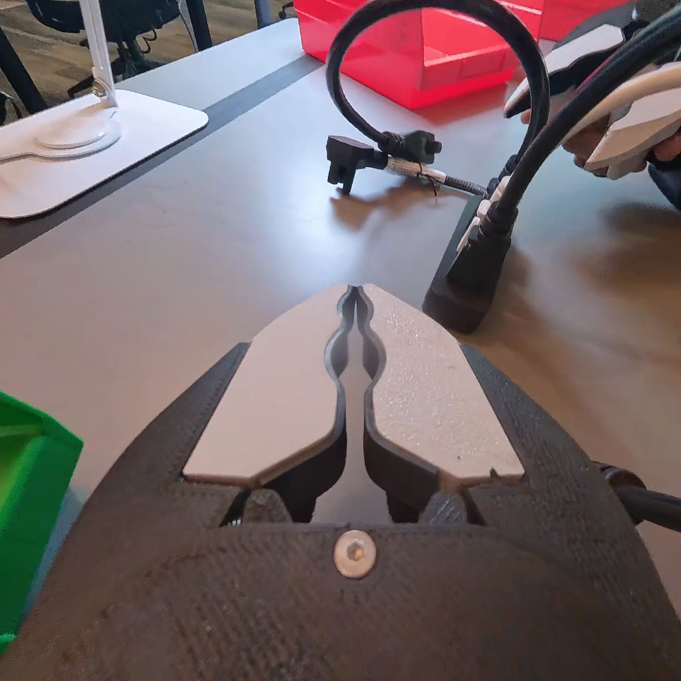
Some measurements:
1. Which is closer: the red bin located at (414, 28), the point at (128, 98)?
red bin located at (414, 28)
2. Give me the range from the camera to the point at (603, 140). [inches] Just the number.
7.3
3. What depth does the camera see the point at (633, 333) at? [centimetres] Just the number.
22.2
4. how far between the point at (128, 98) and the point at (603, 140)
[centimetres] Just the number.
49.0
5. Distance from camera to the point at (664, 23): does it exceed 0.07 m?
yep
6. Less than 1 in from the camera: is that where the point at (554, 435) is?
nope
